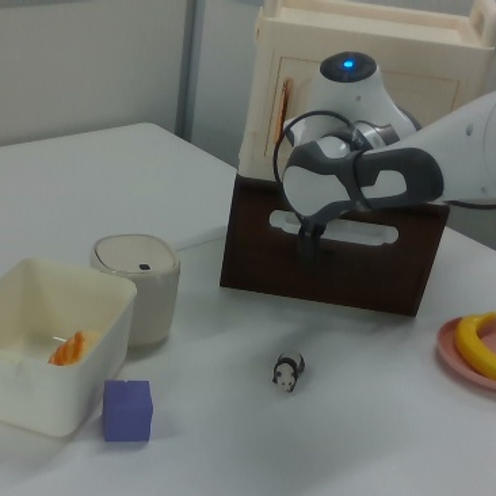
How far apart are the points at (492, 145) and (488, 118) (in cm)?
3.1
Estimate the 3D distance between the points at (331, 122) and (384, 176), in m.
0.196
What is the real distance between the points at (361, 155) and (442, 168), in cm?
10.8
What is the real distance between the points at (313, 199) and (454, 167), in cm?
20.0
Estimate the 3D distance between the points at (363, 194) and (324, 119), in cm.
17.5
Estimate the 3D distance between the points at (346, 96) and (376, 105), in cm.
3.7
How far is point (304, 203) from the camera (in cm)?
99.9
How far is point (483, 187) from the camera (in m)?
0.810
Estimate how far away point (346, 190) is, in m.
0.933
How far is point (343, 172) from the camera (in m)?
0.925
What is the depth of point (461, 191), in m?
0.829
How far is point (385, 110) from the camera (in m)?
1.000
